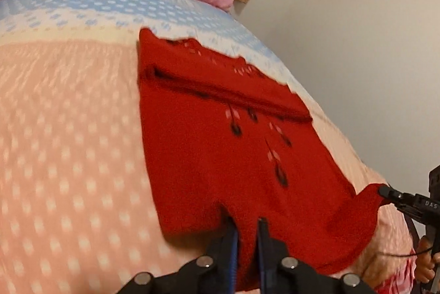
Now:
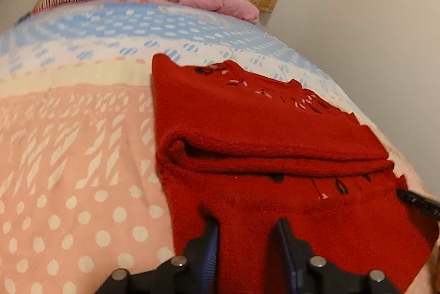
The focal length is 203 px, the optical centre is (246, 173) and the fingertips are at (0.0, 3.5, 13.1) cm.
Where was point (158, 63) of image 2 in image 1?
[143, 34]
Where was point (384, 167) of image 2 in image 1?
[301, 119]
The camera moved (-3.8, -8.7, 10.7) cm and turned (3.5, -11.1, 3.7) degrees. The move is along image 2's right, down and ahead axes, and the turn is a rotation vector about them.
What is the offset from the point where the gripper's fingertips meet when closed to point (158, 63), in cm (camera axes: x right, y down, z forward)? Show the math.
In image 1: (143, 34)
Lens distortion: too large to triangulate
Depth by eye ≈ 17.6 cm
Right of the camera ≈ -9.2 cm
Down from the camera ≈ -11.4 cm
Offset = (right, down, depth) - fingertips = (-9.2, -11.4, 17.6) - (0.0, 3.5, 13.1) = (-9.2, -14.9, 4.5) cm
Is that point where the fingertips would close? no
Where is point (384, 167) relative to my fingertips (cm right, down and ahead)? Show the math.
In image 1: (301, 119)
Lens distortion: too large to triangulate
Depth by eye ≈ 27.1 cm
Right of the camera ≈ 22.1 cm
Down from the camera ≈ -0.9 cm
Offset = (right, down, depth) - fingertips = (22.1, -0.9, 27.1) - (0.0, 3.5, 13.1) = (22.1, -4.4, 14.0) cm
Is that point where the fingertips would close? no
